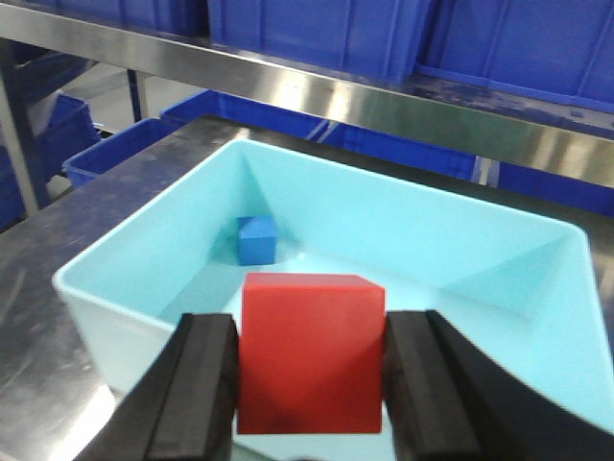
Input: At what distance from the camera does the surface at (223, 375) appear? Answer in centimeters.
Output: Looks like 9 cm.
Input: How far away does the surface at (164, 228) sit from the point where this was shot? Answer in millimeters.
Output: The depth is 374 mm.
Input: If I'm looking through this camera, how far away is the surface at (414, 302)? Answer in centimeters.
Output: I'd estimate 43 cm.
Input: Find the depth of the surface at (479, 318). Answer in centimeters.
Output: The camera is 43 cm from the surface at (479, 318).
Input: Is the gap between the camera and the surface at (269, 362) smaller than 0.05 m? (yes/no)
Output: No.
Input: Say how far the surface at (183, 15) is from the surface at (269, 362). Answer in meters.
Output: Roughly 0.75 m in a straight line.
